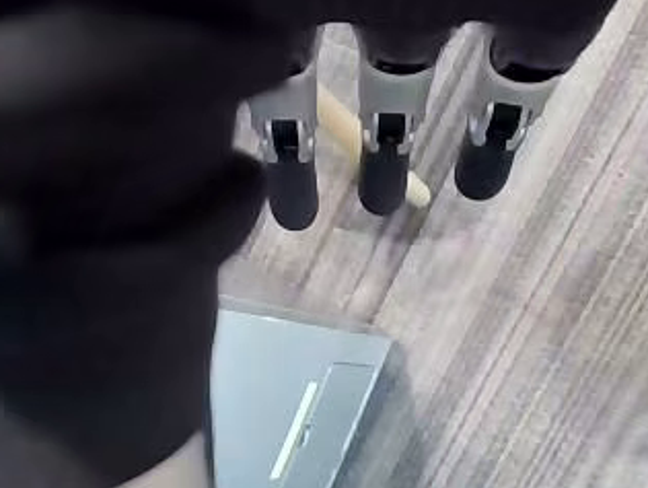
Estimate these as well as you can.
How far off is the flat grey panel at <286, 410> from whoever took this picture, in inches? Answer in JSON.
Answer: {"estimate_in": 20.0}
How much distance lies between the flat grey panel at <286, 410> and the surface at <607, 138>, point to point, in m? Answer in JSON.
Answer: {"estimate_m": 0.389}
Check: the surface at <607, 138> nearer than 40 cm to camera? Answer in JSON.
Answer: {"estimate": false}
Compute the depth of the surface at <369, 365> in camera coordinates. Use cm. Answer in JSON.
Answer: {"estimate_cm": 59.9}
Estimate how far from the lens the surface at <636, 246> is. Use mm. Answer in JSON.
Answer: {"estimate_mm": 544}
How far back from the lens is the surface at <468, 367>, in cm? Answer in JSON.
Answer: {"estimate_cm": 60.6}
